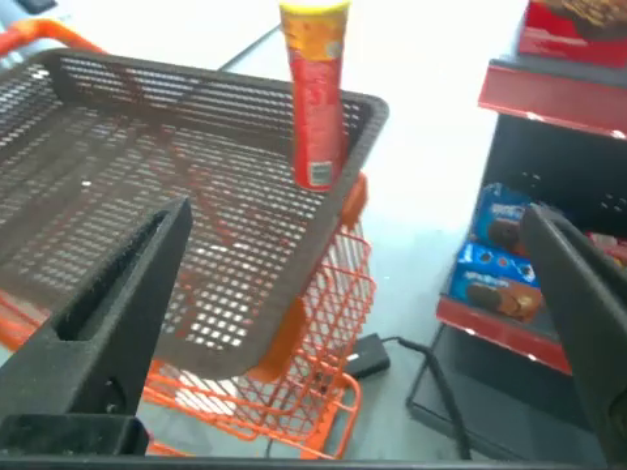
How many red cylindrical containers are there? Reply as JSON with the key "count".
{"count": 1}
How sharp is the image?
Somewhat blurry and soft
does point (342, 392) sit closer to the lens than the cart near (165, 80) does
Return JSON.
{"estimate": false}
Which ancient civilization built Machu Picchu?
The Inca civilization built Machu Picchu in the 15th century.
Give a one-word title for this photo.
Shopping
